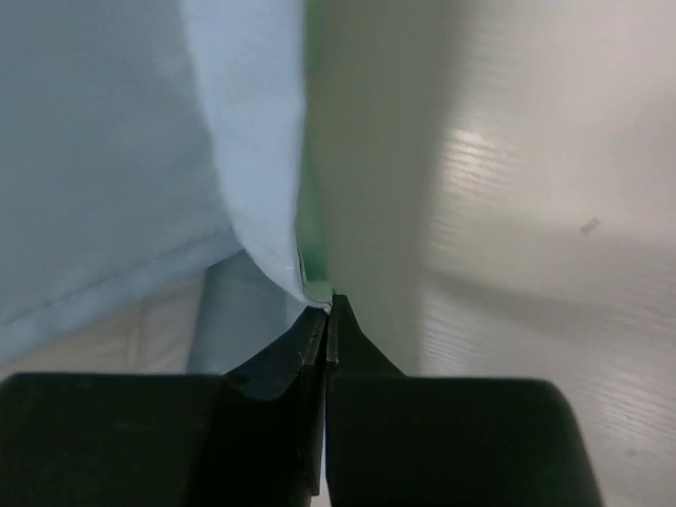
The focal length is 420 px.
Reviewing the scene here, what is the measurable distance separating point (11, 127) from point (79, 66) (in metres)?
0.039

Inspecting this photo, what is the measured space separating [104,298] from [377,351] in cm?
14.4

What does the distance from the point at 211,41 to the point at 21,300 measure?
13.8 cm

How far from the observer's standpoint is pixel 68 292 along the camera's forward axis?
0.181 metres

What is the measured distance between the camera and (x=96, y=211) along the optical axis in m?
0.178

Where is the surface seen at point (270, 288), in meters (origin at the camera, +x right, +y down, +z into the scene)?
(-0.033, 0.017, 0.181)

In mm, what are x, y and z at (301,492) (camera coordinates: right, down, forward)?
(-9, 46, 79)

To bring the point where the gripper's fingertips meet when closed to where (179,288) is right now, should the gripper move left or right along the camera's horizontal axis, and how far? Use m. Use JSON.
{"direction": "left", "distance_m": 0.072}

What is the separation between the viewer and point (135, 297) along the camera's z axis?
182 mm

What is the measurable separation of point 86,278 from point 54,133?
0.205ft

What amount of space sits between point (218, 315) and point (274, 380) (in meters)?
0.127

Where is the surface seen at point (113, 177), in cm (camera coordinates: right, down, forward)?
(-10.0, -3.1, 17.6)

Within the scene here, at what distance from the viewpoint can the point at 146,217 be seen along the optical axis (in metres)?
0.179

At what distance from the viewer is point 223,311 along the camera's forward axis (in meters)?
0.191

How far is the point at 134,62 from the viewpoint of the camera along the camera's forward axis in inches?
6.66

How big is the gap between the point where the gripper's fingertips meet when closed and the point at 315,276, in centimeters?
2.5

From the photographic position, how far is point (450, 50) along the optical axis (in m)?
0.148

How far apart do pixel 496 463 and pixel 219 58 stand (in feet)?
0.569

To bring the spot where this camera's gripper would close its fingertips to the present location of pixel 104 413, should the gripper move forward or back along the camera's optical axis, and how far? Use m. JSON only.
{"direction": "back", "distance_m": 0.117}

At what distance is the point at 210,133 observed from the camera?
17.6 cm

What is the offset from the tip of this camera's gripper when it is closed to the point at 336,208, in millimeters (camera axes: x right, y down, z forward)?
(1, -37, 30)

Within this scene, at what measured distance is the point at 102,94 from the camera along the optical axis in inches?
6.72
